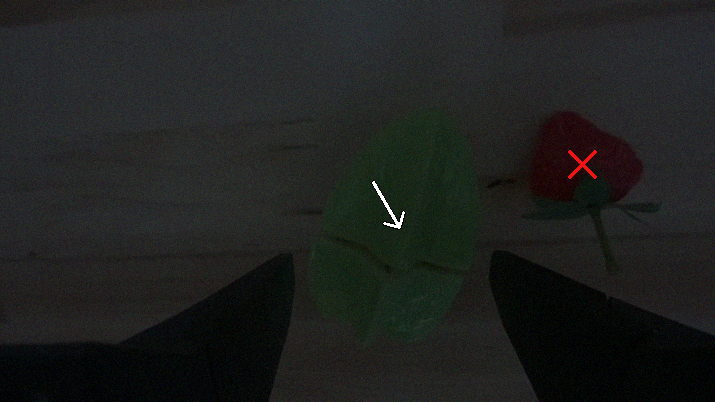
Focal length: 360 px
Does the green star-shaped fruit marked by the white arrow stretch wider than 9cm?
No
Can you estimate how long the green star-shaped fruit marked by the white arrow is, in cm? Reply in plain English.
6.9cm.
